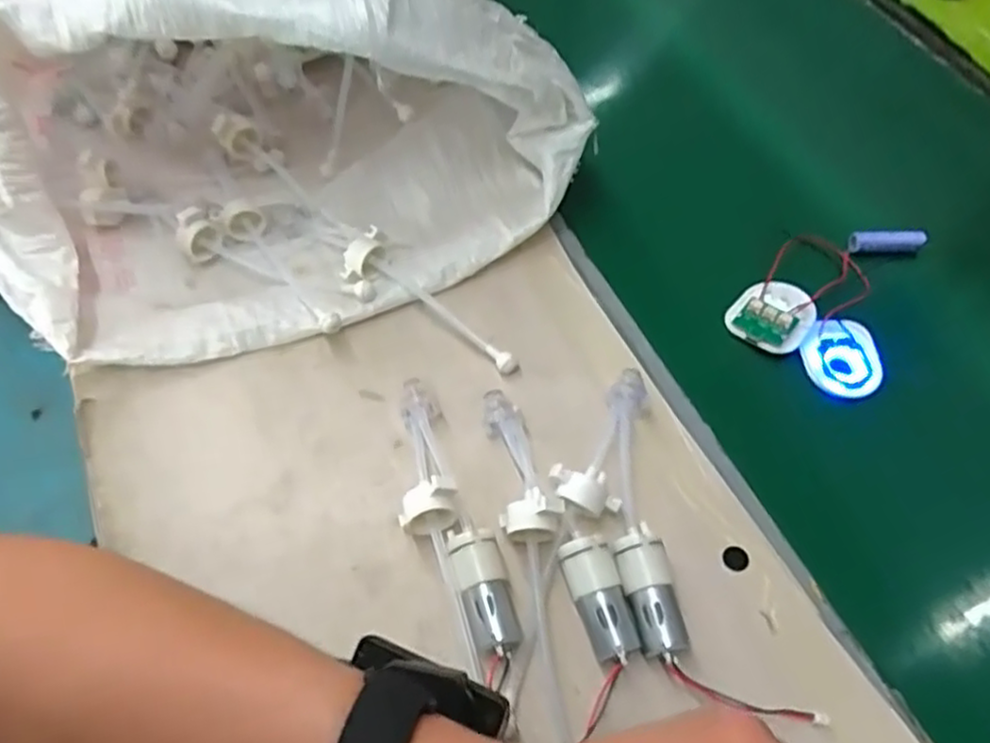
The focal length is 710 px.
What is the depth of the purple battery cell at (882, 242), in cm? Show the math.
Edges: (847, 242), (927, 241)
True size ≈ 5.6 cm
Size in the image = √((927 - 847)² + (242 - 241)²) = 80 px
Depth = focal length × true size / size in the image = 710 × 5.6 / 80 = 49.7 cm
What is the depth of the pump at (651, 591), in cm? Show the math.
Edges: (633, 529), (668, 660)
True size ≈ 6.9 cm
Size in the image = √((668 - 633)² + (660 - 529)²) = 136 px
Depth = focal length × true size / size in the image = 710 × 6.9 / 136 = 36.0 cm
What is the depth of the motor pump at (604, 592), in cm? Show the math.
Edges: (581, 536), (624, 664)
True size ≈ 6.8 cm
Size in the image = √((624 - 581)² + (664 - 536)²) = 135 px
Depth = focal length × true size / size in the image = 710 × 6.8 / 135 = 35.8 cm
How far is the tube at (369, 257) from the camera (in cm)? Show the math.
Edges: (358, 235), (506, 374)
True size ≈ 12.8 cm
Size in the image = √((506 - 358)² + (374 - 235)²) = 203 px
Depth = focal length × true size / size in the image = 710 × 12.8 / 203 = 44.8 cm
